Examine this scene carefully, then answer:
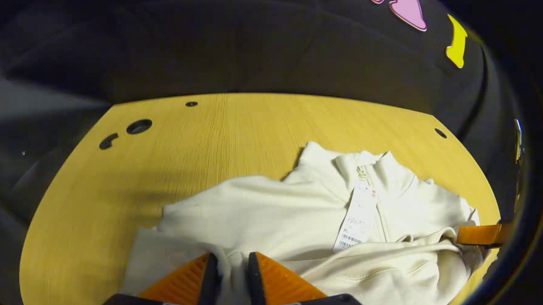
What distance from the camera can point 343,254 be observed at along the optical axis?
5.93 inches

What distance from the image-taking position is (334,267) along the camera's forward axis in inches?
5.61

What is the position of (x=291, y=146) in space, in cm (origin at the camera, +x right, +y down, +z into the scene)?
(3.3, -1.1, 31.8)

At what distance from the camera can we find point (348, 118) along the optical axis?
41.0 centimetres

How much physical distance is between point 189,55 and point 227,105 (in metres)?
0.147

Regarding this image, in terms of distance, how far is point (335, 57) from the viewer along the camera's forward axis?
0.347m

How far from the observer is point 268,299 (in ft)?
0.222

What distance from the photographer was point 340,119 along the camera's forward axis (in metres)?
0.400

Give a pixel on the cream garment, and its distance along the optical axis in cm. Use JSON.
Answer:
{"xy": [294, 232], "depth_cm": 18.5}

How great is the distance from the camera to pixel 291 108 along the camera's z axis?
1.347 feet

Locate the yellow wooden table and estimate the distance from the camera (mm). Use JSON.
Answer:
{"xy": [99, 202], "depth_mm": 185}

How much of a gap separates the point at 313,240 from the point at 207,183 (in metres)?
0.154

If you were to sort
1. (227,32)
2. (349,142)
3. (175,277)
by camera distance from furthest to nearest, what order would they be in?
(349,142) → (227,32) → (175,277)

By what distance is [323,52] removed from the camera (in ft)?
1.101

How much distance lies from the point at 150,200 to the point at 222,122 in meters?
0.206

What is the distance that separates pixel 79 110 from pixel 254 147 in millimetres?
425

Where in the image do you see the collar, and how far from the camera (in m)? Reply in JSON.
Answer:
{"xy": [361, 168], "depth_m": 0.274}

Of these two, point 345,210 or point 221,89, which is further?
point 221,89

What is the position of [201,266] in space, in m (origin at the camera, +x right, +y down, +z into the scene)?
(-0.041, 0.082, 0.098)

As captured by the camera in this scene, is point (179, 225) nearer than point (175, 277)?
No
